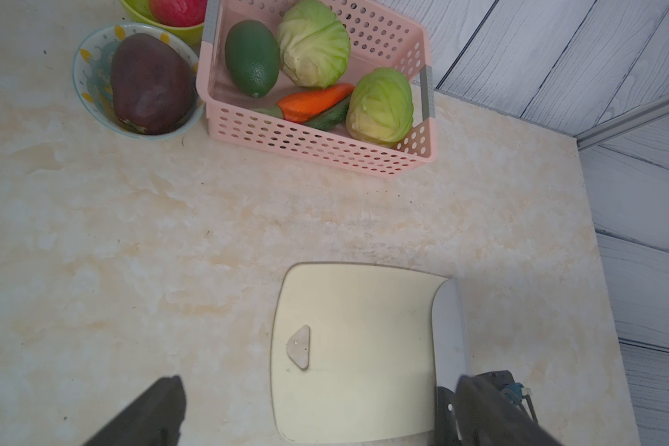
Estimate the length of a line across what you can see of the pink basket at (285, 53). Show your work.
Physical size: about 30.0 cm
Edge pixels: (202, 35), (432, 87)
Apparent size = sqrt((432 - 202)^2 + (87 - 35)^2) = 236 px
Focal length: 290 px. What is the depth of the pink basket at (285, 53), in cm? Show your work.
Depth = focal length * physical size / apparent size = 290 * 30.0 / 236 = 36.9 cm
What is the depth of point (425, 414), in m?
0.382
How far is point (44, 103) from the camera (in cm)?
30.1
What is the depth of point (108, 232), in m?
0.297
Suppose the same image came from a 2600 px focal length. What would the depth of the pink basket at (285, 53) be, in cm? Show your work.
Depth = focal length * physical size / apparent size = 2600 * 30.0 / 236 = 330.5 cm
